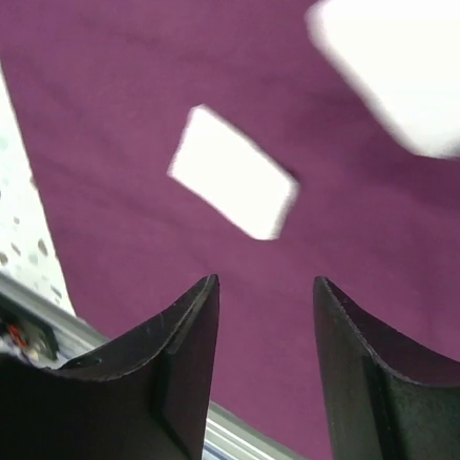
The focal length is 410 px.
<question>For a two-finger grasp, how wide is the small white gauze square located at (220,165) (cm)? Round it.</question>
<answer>7 centimetres</answer>
